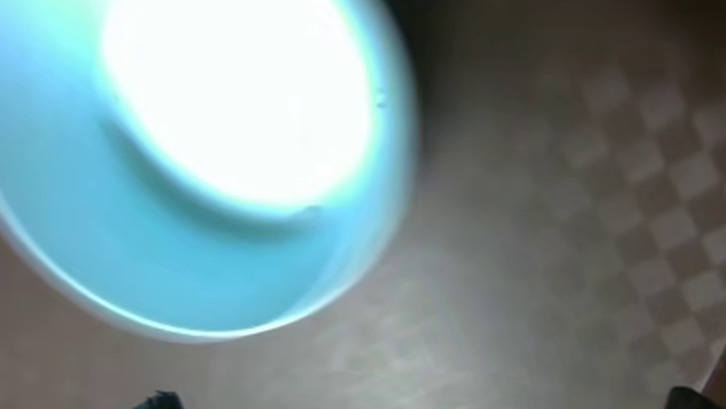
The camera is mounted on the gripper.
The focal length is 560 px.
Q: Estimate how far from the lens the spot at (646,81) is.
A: around 165 mm
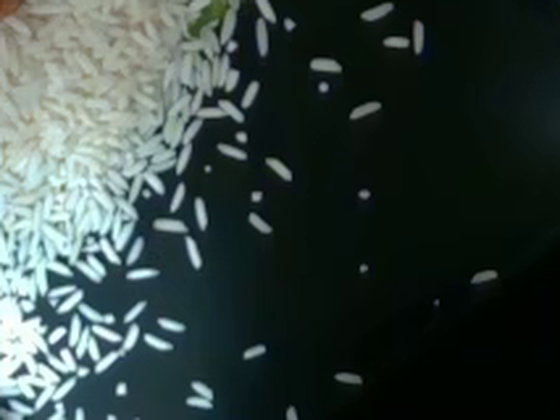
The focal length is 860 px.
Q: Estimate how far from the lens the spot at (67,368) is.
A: around 182 mm
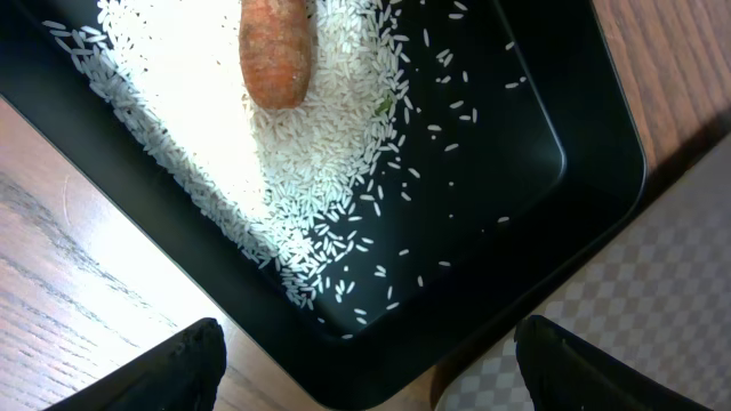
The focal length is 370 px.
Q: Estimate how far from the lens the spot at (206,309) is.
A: around 184 mm
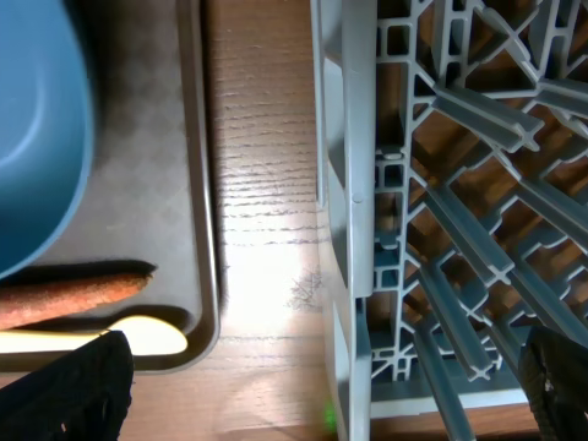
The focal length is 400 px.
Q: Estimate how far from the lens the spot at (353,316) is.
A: around 146 mm
